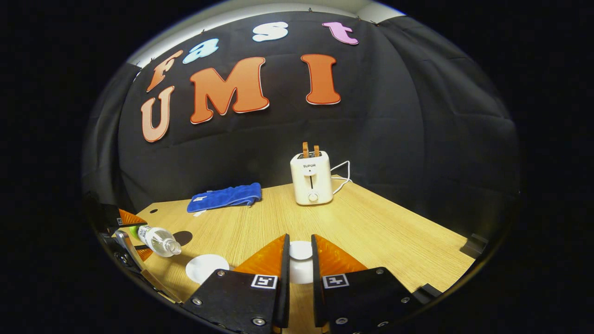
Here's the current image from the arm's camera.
Question: Distance from camera: which is greater, the toaster located at (311,178) or the blue cloth located at (224,197)? Answer in a sentence.
Answer: I'd go with the blue cloth.

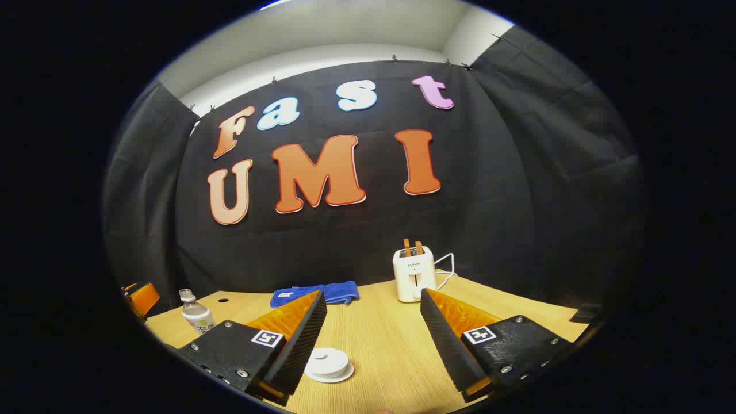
Question: Distance from camera: which is greater, the surface at (434,127) or the white toaster located at (413,275)? Answer in a sentence.
Answer: I'd go with the surface at (434,127).

